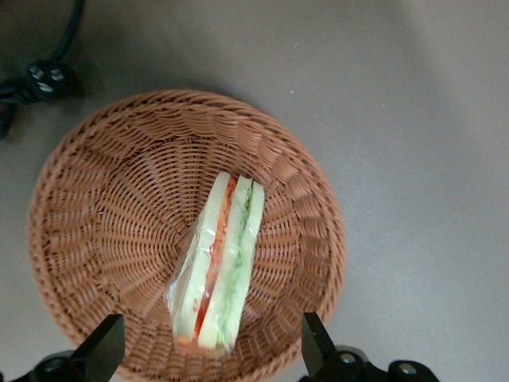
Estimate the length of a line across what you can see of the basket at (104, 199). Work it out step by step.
Real size ≈ 28.0 cm
Edge pixels: (28, 235), (343, 235)
Apparent size = 343 - 28 = 315 px
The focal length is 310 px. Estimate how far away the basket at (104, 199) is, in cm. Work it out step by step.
Distance from the camera = focal length · real size / apparent size = 310 · 28.0 / 315 = 27.6 cm
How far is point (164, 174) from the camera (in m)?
0.304
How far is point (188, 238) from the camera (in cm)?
28.8
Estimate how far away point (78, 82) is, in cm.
30.0
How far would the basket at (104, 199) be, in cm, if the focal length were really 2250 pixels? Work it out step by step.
Distance from the camera = focal length · real size / apparent size = 2250 · 28.0 / 315 = 200.0 cm
